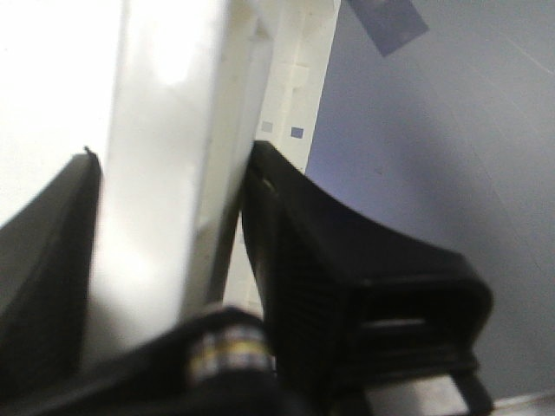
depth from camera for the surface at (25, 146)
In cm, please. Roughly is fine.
29

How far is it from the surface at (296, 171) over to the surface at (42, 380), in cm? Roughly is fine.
7

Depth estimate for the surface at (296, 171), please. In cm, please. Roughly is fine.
10

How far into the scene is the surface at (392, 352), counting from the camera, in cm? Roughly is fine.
6

